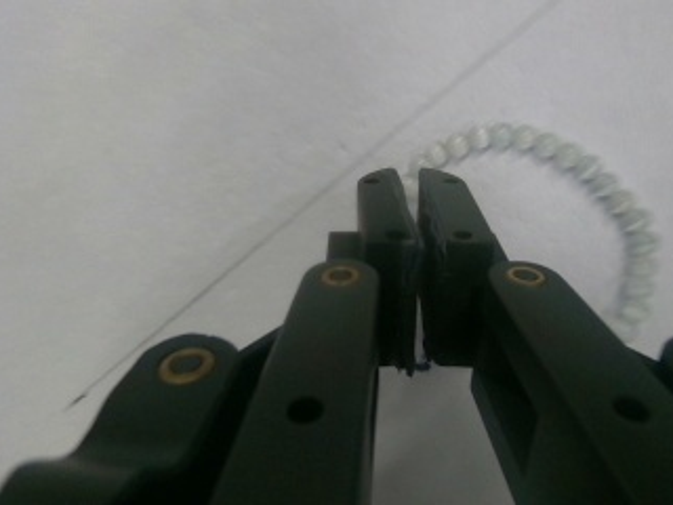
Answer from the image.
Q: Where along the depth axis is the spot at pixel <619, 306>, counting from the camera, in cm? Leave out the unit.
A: 10.4
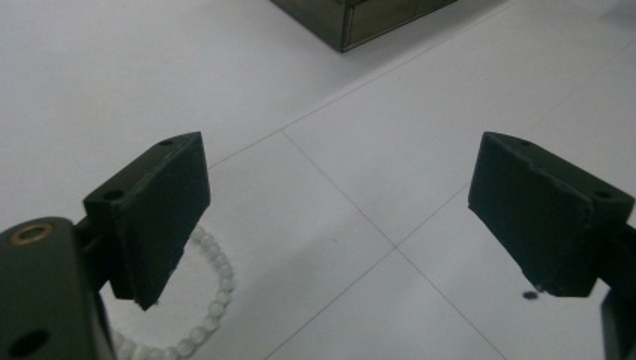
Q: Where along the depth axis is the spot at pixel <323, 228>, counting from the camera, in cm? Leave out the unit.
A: 15.6
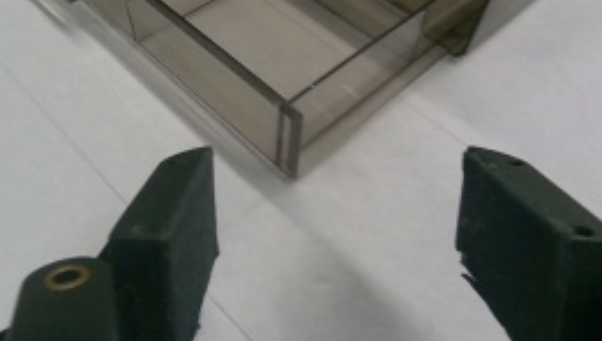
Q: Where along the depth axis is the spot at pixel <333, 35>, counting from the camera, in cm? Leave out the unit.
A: 18.7
